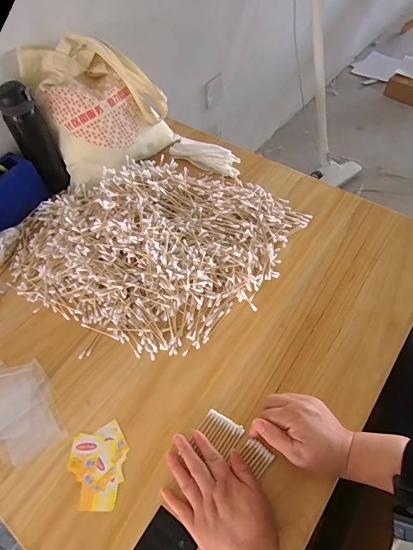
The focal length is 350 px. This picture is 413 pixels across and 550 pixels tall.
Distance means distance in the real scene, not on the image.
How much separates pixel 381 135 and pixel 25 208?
1555 mm

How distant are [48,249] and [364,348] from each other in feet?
1.839

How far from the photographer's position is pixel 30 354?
55.6cm

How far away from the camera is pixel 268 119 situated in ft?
4.724

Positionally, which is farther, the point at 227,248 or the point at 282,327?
the point at 227,248

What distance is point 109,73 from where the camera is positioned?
714 mm

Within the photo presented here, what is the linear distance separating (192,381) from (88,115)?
0.530m

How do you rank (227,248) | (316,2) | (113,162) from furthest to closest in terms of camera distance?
(316,2) > (113,162) > (227,248)

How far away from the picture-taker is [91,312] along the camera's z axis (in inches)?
23.08

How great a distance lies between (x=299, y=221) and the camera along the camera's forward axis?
0.687m

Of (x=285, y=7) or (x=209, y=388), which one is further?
(x=285, y=7)

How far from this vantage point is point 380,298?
0.582 meters

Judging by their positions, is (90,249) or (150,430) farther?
(90,249)

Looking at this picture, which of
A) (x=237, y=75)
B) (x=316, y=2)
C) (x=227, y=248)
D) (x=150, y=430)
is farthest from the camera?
(x=237, y=75)

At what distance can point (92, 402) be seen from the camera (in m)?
0.514

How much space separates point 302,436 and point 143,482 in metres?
0.212

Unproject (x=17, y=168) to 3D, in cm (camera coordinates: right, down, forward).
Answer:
(-36.2, -20.5, 67.6)

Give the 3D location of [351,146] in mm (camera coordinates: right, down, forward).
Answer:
(618, -547, 1505)

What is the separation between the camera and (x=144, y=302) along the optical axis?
58.2 centimetres

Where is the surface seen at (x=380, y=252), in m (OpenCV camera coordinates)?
(0.310, -0.039, 0.629)

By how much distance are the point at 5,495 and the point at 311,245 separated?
1.980 ft

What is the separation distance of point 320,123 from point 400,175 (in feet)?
1.345

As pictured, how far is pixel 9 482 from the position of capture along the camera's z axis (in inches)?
18.00
